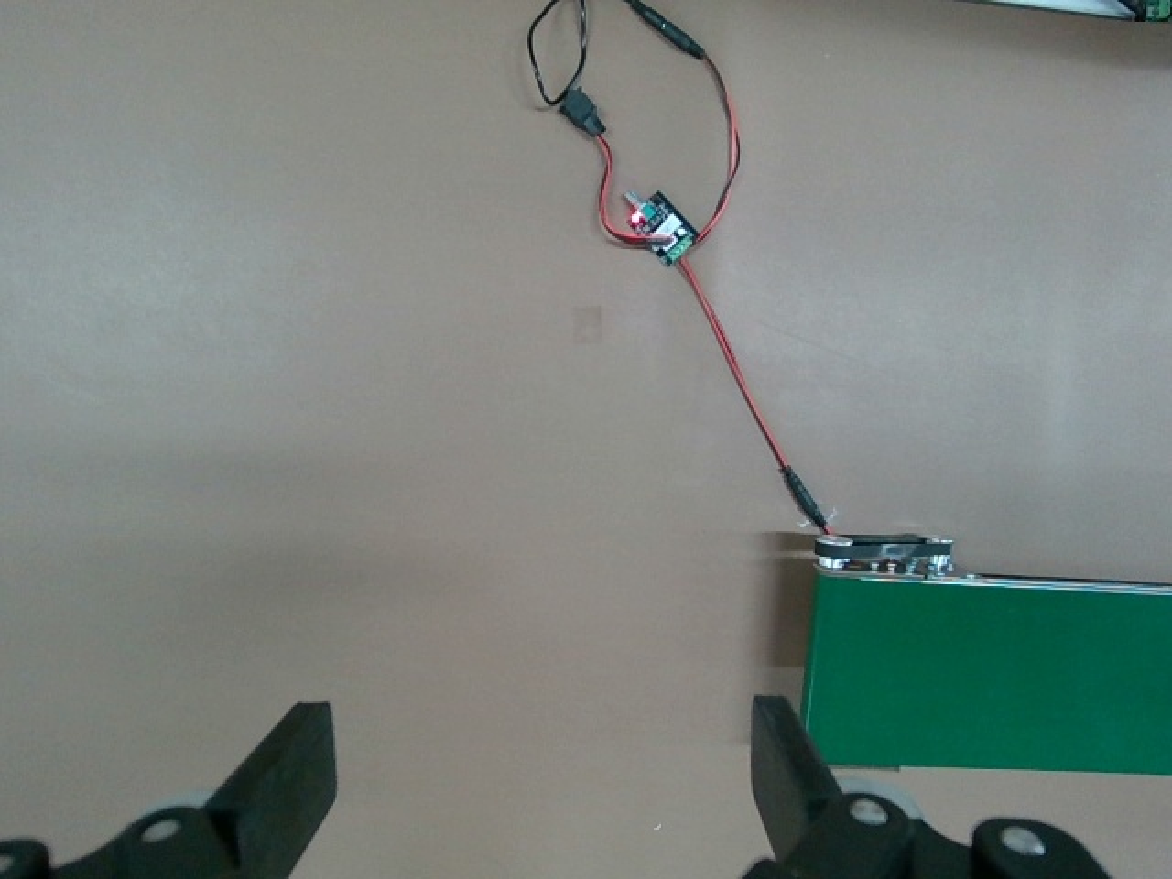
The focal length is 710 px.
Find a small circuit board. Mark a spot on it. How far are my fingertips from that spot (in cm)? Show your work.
Where the fingertips would meet: pixel (547, 715), depth: about 16.4 cm
Small circuit board: pixel (656, 218), depth: about 55.5 cm
Forward = object depth - fingertip depth = 55.5 - 16.4 = 39.1 cm
Right of the fingertips: about 6.1 cm
Down from the fingertips: about -24.1 cm
Total distance = sqrt(forward^2 + right^2 + down^2) = sqrt(39.1^2 + 6.1^2 + (-24.1)^2) = 46.3 cm
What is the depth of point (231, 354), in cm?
55.5
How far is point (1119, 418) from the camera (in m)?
0.603
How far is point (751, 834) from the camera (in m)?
0.626
